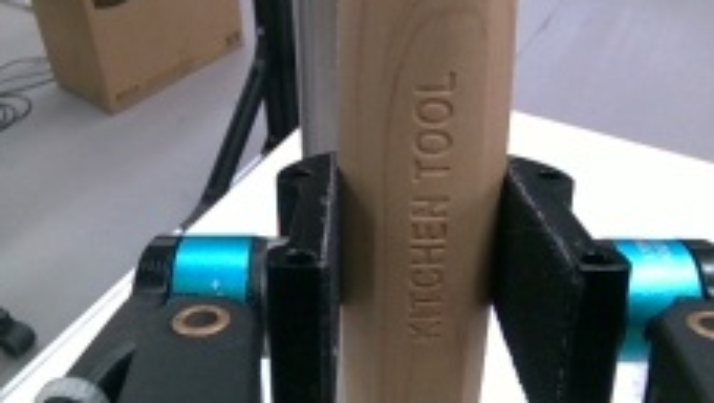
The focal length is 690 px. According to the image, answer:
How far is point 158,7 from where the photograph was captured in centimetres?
184.0

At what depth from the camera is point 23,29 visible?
2.275 m

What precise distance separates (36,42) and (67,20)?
1.845 ft

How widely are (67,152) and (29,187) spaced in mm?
151

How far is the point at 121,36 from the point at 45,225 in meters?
0.552

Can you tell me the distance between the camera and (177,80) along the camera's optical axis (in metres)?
2.007

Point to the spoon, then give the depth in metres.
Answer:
(426, 193), 0.086 metres

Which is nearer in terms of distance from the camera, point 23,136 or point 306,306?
point 306,306

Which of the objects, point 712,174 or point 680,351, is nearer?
point 680,351

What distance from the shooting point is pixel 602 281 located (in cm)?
6.7

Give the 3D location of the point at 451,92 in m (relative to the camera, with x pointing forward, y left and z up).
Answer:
(0.084, -0.012, 0.013)

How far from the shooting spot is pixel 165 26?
1.889m

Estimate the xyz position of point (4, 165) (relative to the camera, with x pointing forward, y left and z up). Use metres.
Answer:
(1.705, 0.887, 0.091)

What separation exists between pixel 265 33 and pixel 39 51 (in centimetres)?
103.4

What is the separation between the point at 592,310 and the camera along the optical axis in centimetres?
6.8

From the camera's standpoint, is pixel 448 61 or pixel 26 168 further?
pixel 26 168

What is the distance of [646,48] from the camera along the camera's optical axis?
2080 mm

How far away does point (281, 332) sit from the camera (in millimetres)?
72
